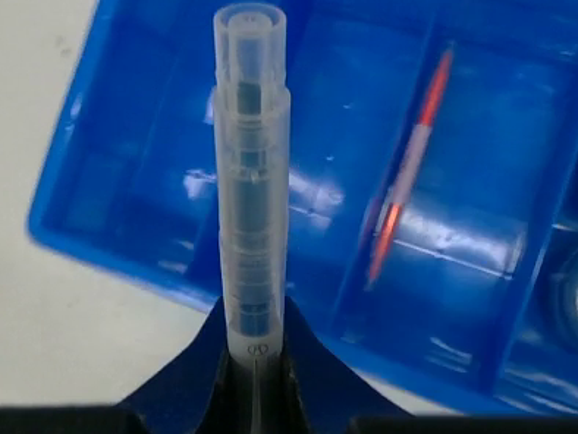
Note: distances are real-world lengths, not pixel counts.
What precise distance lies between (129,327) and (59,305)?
57 mm

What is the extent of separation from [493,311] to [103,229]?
0.240 m

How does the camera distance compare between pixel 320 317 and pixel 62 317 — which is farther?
pixel 62 317

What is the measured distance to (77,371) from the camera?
15.20 inches

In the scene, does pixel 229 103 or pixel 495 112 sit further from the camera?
pixel 495 112

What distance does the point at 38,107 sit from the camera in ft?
1.350

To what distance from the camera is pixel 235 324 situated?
0.102m

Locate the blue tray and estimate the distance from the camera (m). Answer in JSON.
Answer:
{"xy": [99, 170], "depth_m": 0.343}

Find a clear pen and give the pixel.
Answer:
(253, 185)

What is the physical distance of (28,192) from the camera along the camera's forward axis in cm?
40.7

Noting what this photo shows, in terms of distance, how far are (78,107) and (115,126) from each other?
0.037 m

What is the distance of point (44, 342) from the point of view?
1.292 feet

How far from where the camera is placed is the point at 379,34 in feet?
1.163

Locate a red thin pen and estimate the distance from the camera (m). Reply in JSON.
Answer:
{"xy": [407, 163], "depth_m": 0.334}

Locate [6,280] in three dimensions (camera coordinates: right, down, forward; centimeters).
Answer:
(-20.3, 4.6, 40.5)

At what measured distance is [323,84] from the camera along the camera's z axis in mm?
360

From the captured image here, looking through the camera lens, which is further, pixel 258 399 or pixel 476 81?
pixel 476 81

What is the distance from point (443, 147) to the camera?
340 millimetres

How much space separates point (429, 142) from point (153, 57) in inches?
7.01

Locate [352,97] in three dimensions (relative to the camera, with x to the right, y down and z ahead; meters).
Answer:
(0.039, -0.073, 0.356)
